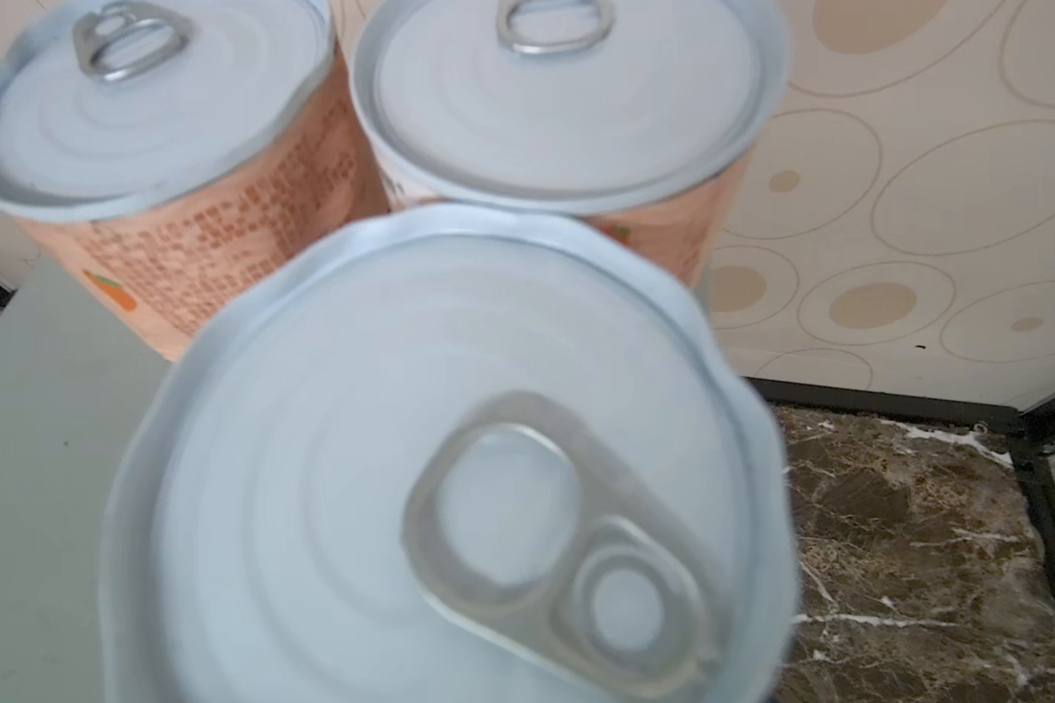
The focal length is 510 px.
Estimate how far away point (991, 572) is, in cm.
41.0
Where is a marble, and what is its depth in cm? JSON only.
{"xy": [927, 677], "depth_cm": 38.2}
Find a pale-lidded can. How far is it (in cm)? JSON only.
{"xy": [159, 131], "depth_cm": 9.4}
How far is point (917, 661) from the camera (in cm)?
38.7
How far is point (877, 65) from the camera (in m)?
0.28
